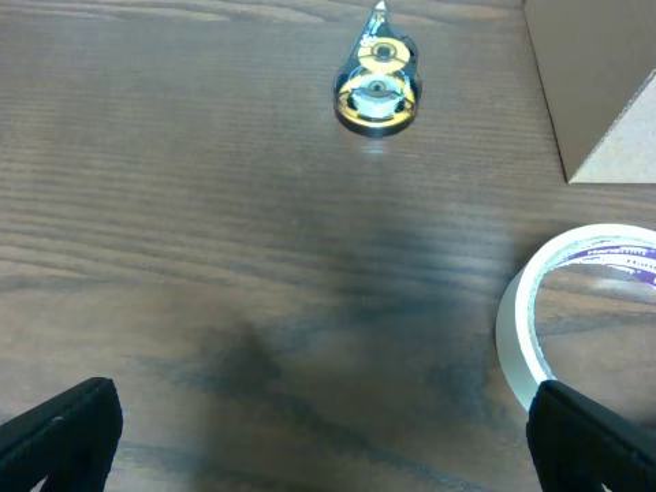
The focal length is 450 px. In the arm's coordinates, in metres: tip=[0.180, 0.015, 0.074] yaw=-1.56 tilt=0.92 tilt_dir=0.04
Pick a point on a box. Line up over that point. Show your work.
Box: at (647, 60)
Going straight down, the gripper lands at: (326, 433)
Error right in the picture ≈ 0.116 m
Error up in the picture ≈ 0.120 m
Picture right, in the arm's axes = (cos(yaw), sin(yaw)) = (cos(-1.56), sin(-1.56)) = (0.011, -1.000)
Picture up, in the arm's axes = (-sin(yaw), cos(yaw)) = (1.000, 0.011)
Move = error right × picture right + error up × picture up = 0.116 × (0.011, -1.000) + 0.120 × (1.000, 0.011) = (0.121, -0.115) m
New position = tip + move = (0.180, 0.015) + (0.121, -0.115) = (0.301, -0.100) m
Length of the move = √(0.121² + (-0.115)²) = 0.167 m
Lined up before moving (within 0.02 m)? 0.167 ≥ 0.02, so no
